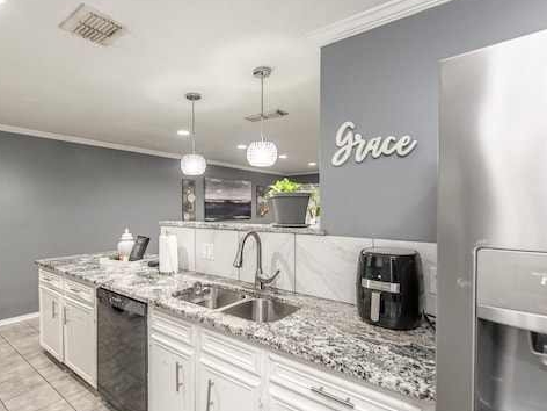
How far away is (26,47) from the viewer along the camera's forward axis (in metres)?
1.79

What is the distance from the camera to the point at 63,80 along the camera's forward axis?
7.51 feet

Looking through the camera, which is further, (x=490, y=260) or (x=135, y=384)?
(x=135, y=384)

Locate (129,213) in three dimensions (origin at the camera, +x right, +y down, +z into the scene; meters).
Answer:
(-2.45, 0.13, 4.92)

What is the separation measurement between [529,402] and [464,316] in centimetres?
25

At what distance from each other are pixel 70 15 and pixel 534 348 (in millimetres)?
2268

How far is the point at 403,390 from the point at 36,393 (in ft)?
8.78

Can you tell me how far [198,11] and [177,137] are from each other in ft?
9.93

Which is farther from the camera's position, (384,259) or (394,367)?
(384,259)

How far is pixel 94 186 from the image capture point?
4.39 meters

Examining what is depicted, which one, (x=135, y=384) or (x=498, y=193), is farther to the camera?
(x=135, y=384)

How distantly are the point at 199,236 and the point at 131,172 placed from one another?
3212mm

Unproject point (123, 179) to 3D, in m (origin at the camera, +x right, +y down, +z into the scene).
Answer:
(-2.51, -0.43, 4.85)

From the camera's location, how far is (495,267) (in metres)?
0.72

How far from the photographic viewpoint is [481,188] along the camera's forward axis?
740 millimetres

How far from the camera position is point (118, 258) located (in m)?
2.75

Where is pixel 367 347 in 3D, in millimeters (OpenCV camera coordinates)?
(351, 541, 1194)

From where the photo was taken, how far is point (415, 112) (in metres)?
1.61

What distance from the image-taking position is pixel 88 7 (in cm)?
148

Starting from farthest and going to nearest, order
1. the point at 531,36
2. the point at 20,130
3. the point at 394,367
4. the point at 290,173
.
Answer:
the point at 290,173, the point at 20,130, the point at 394,367, the point at 531,36

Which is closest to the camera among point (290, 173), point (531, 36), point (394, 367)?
point (531, 36)

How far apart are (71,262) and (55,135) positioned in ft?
7.39

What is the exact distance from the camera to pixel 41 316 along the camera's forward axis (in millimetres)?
2644
